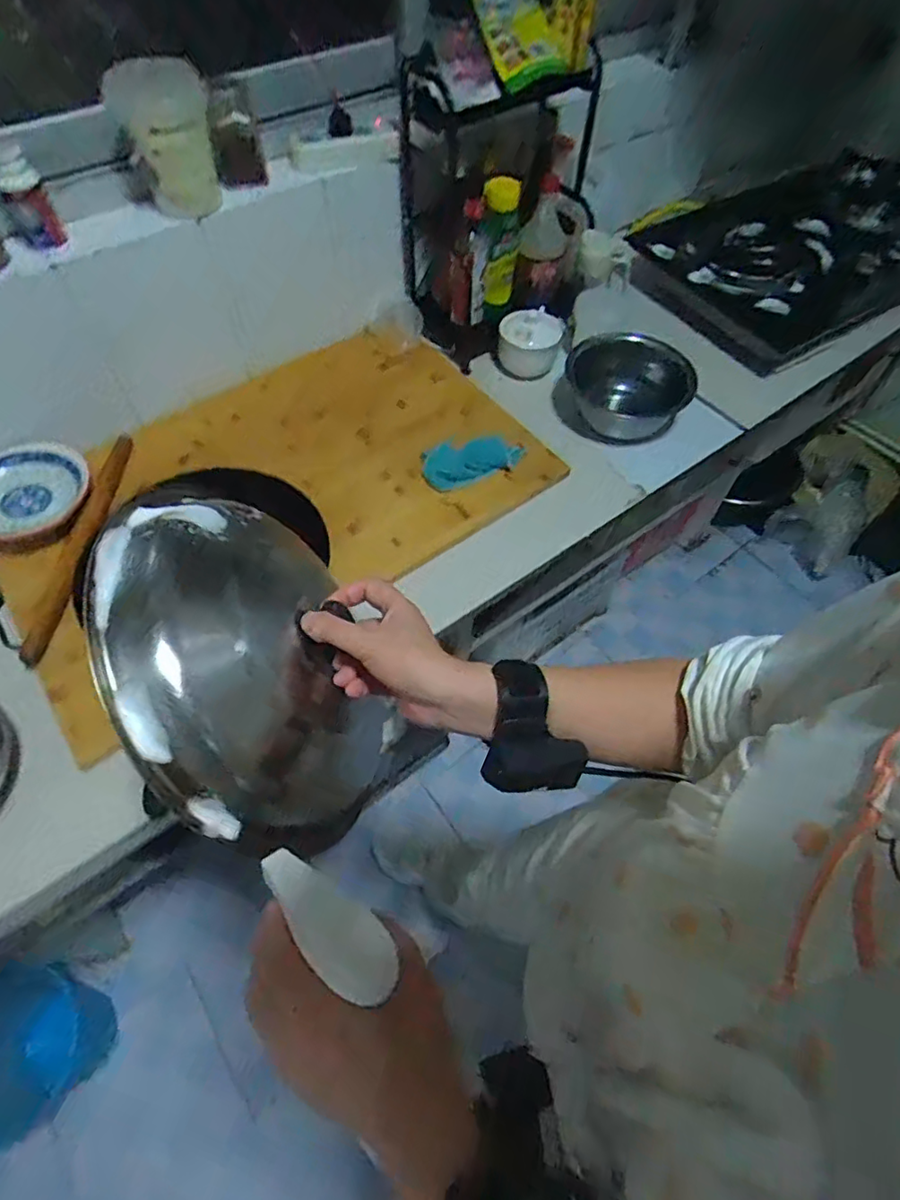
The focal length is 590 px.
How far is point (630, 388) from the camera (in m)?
0.96
